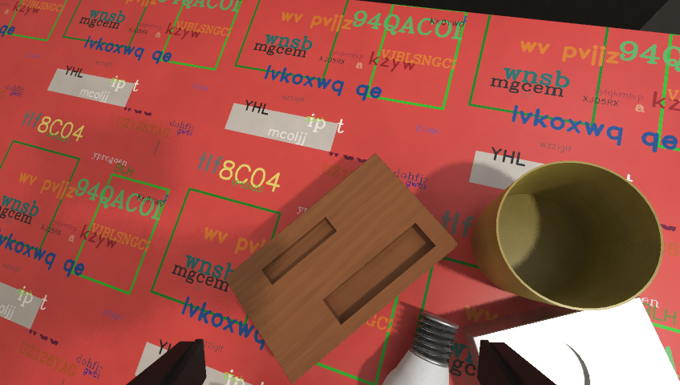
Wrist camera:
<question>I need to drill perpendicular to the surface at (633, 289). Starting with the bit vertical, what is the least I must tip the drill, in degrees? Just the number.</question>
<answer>89</answer>
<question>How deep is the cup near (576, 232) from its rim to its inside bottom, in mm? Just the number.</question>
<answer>69</answer>
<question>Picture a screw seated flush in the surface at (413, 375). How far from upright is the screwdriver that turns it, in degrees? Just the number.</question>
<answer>32</answer>
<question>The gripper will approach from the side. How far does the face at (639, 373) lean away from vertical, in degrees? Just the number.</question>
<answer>90</answer>
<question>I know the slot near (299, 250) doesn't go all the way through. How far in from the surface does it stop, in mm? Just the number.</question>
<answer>7</answer>
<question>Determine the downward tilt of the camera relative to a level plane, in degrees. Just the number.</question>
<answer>73</answer>
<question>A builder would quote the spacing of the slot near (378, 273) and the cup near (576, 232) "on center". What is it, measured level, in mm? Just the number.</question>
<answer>104</answer>
